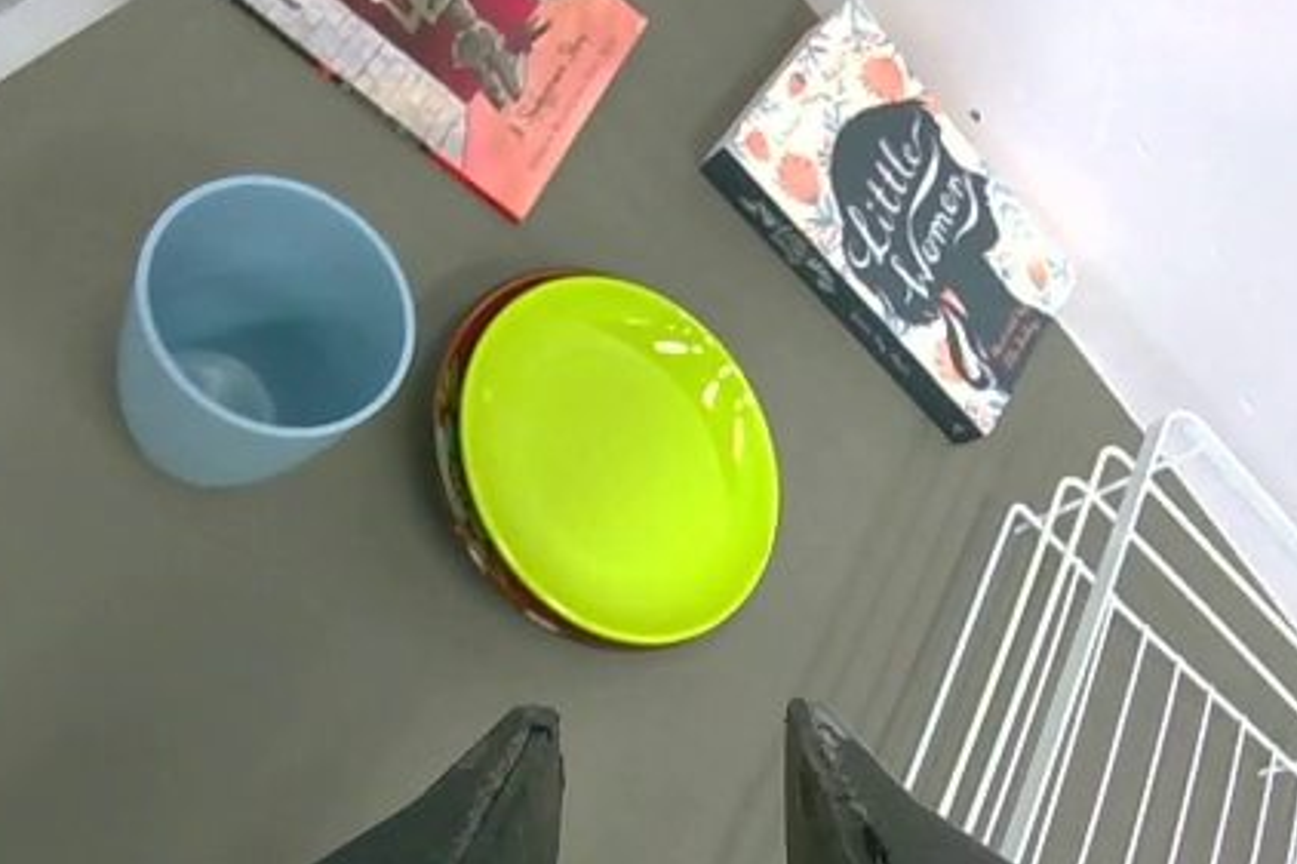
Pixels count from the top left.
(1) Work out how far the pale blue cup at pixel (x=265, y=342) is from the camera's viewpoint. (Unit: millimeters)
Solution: approx. 420 millimeters
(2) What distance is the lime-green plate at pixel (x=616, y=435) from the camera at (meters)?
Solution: approx. 0.495 meters
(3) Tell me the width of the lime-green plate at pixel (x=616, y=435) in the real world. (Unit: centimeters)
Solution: approx. 15.1 centimeters
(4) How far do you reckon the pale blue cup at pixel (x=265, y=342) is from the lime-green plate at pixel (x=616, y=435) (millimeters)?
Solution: approx. 143 millimeters
